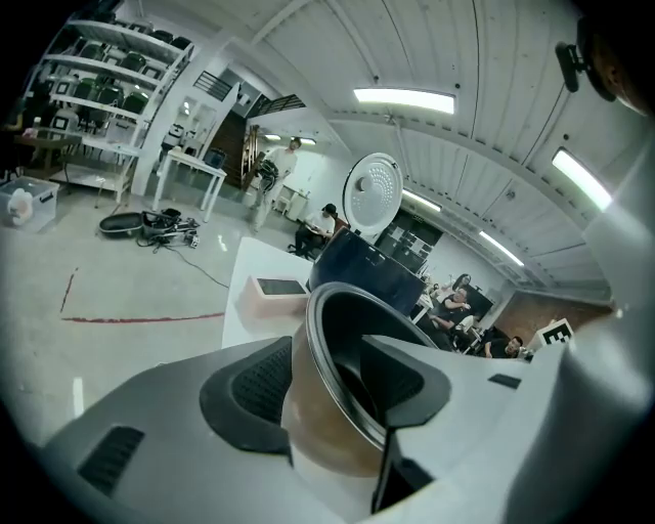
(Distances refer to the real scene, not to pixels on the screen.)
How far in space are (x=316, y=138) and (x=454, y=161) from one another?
351.1 cm

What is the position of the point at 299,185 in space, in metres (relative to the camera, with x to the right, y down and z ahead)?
(-0.832, -2.153, 4.078)

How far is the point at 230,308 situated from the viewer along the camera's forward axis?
238mm

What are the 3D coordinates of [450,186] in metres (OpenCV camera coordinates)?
(2.505, -1.541, 2.503)

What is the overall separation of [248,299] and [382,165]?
0.511 metres

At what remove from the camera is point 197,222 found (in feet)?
5.188

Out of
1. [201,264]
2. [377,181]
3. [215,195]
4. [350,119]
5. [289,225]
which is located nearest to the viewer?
[377,181]

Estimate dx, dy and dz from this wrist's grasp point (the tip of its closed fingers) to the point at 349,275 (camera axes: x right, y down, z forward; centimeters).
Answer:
(3.3, -2.5, 19.3)

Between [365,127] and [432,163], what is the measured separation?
1.437m

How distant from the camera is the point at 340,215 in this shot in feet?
11.707

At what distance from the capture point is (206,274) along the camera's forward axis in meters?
1.165

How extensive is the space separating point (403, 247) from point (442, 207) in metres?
1.663

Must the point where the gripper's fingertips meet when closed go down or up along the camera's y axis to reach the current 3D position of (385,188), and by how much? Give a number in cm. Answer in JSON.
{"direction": "up", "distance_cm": 30.3}

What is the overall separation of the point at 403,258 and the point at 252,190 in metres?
5.013

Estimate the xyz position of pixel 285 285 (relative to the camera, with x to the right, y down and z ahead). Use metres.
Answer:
(-0.092, 0.049, 0.316)

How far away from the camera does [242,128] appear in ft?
11.325

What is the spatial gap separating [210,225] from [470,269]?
20.121 feet

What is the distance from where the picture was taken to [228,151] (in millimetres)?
3428

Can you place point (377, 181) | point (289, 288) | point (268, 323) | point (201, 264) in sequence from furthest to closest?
point (201, 264) → point (377, 181) → point (289, 288) → point (268, 323)

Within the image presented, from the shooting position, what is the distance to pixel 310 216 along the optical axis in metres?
2.621

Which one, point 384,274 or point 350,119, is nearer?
point 384,274

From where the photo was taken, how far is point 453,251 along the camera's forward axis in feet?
12.624

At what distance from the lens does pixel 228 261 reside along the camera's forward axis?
152.2cm

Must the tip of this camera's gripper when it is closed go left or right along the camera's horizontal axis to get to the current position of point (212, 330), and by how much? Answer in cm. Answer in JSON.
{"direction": "left", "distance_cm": 77.3}

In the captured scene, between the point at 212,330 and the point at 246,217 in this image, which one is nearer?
the point at 212,330

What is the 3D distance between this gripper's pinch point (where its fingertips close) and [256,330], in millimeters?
191

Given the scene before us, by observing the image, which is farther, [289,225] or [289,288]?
[289,225]
